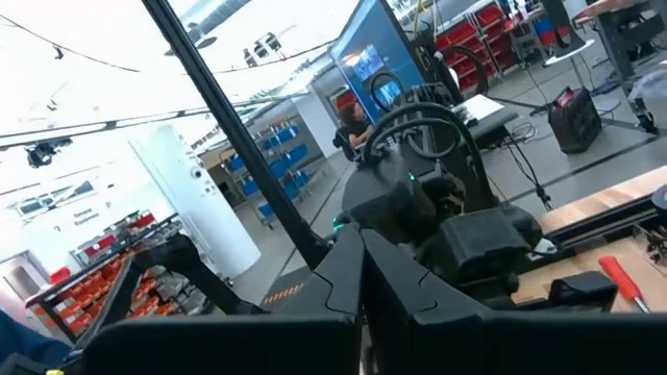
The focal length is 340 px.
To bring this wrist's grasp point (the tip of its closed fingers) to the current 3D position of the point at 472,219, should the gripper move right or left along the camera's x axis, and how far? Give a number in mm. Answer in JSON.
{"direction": "right", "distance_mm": 85}

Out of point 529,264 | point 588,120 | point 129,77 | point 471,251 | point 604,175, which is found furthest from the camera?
point 129,77

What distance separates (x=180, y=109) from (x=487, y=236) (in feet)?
15.211

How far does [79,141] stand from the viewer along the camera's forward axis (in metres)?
3.660

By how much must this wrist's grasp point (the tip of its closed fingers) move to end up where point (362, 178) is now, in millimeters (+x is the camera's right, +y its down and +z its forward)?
(17, -27, 185)

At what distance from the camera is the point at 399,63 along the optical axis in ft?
3.757

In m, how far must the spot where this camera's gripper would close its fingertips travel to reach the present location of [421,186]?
0.195

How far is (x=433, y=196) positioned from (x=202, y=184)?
13.521ft

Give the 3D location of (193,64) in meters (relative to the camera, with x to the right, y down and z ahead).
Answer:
(-0.267, -0.242, 0.657)

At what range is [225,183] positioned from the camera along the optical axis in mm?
4899

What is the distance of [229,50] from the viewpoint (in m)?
4.271

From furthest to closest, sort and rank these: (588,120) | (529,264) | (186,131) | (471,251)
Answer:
(186,131) > (588,120) > (529,264) > (471,251)

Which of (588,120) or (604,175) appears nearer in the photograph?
(604,175)

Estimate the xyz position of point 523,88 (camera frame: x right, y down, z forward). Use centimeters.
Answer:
(244.2, -126.4, 424.6)

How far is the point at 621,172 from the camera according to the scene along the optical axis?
82.70 inches

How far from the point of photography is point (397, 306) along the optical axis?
0.222ft

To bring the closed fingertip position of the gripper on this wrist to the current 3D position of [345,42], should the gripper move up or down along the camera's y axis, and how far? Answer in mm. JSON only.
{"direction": "up", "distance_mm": 632}

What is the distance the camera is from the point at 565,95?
271.1cm

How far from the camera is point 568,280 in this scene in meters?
0.237

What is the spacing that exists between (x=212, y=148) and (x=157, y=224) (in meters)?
1.336

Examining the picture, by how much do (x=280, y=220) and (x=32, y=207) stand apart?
3.905 m

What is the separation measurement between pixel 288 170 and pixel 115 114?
215.1 centimetres

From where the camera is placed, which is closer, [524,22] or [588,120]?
[588,120]

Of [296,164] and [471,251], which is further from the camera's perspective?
[296,164]

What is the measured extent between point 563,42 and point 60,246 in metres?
5.418

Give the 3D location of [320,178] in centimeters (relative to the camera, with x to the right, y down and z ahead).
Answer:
(-14.5, -13.8, 497.5)

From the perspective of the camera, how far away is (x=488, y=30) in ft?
13.891
